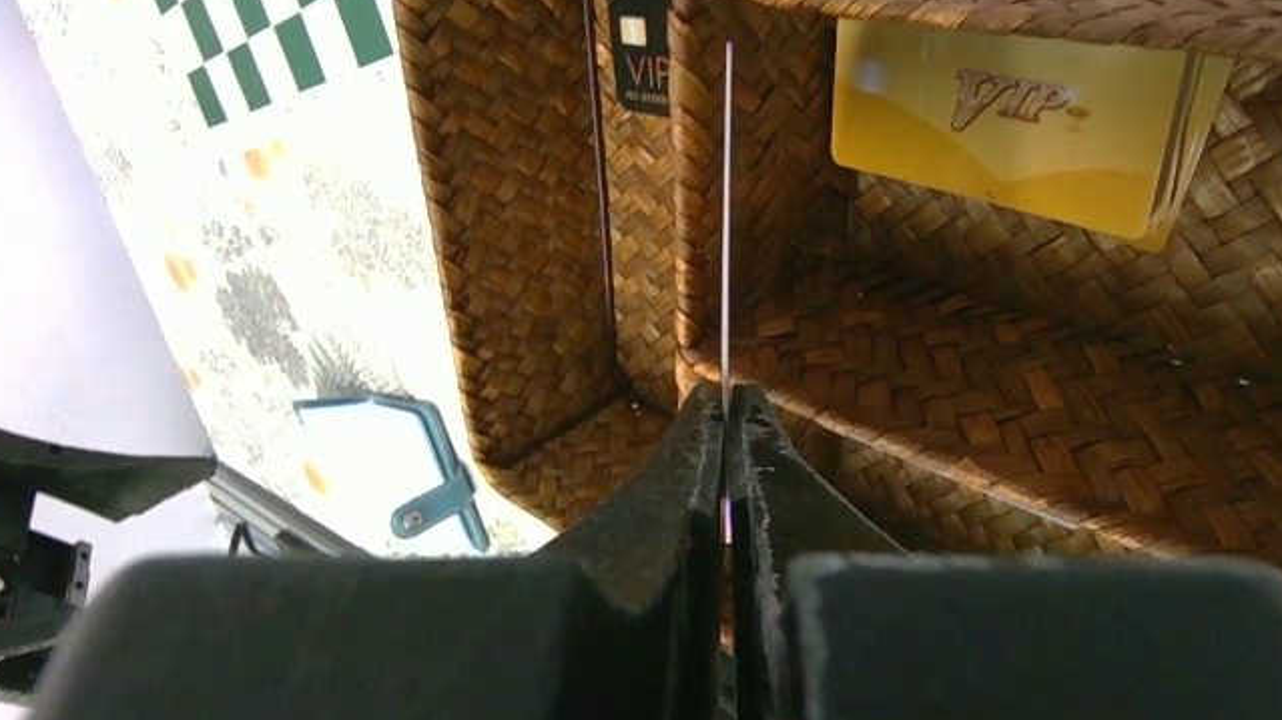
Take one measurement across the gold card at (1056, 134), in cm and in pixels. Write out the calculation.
Actual size: about 8.6 cm
Edge pixels: (833, 113), (1190, 148)
Apparent size = sqrt((1190 - 833)^2 + (148 - 113)^2) = 359 px
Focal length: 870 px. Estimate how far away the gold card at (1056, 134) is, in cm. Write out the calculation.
Depth = focal length * actual size / apparent size = 870 * 8.6 / 359 = 20.8 cm
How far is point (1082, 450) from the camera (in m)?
0.187
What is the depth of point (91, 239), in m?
0.869
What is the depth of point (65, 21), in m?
0.679
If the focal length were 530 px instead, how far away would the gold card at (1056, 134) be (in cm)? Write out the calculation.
Depth = focal length * actual size / apparent size = 530 * 8.6 / 359 = 12.7 cm
